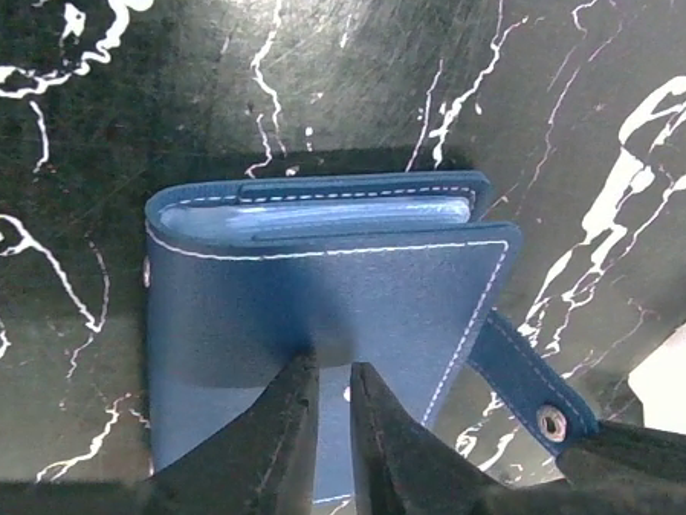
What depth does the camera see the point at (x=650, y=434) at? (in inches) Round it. 6 in.
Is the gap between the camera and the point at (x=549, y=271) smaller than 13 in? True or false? True
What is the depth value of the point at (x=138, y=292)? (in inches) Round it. I'd estimate 6 in.
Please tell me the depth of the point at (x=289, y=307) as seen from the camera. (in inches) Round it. Around 5 in.
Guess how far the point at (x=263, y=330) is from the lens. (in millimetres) Around 139 mm.
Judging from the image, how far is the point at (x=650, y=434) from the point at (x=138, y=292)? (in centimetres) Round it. They're about 12 cm apart.
